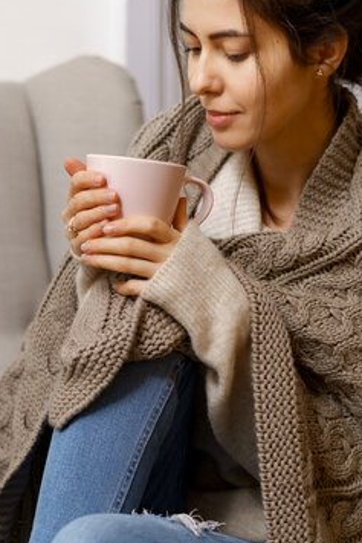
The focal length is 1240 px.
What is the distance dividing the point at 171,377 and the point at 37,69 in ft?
2.99

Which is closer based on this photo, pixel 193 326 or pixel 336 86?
pixel 193 326

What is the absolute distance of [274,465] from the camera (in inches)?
45.9

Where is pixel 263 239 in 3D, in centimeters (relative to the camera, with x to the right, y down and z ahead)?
(9, -3, 130)

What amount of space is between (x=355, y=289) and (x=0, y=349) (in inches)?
23.8

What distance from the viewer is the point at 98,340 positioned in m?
1.17

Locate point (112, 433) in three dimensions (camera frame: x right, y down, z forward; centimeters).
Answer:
(-6, 15, 116)

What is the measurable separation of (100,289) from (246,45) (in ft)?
0.96

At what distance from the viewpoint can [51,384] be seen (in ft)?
4.39

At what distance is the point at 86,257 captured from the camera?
47.9 inches

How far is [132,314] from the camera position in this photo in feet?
3.83

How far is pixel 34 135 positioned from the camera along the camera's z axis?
1.78 m

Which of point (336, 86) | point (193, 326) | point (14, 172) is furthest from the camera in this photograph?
point (14, 172)

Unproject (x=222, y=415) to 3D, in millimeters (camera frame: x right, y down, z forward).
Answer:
(40, 138, 1193)

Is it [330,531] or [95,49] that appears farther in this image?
[95,49]

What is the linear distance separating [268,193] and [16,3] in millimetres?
695

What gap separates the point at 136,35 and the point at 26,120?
1.05 feet

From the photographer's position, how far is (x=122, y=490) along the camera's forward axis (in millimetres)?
1166

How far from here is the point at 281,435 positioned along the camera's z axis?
1168 mm

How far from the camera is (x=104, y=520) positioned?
42.9 inches

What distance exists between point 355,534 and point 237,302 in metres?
0.27

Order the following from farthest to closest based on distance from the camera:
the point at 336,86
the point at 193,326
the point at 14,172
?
the point at 14,172 → the point at 336,86 → the point at 193,326

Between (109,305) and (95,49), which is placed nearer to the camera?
(109,305)
